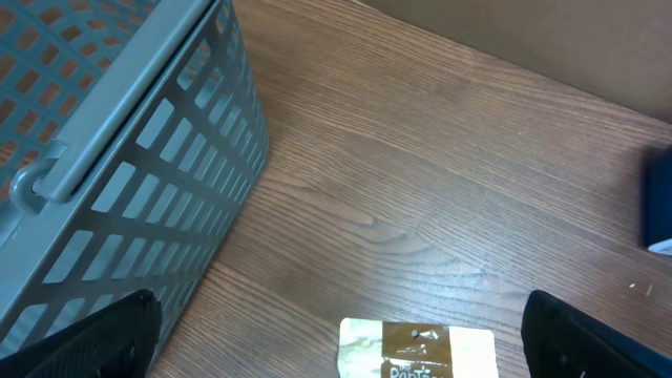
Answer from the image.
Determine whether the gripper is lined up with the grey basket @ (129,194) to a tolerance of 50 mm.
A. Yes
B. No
B
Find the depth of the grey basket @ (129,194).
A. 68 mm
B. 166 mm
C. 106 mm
B
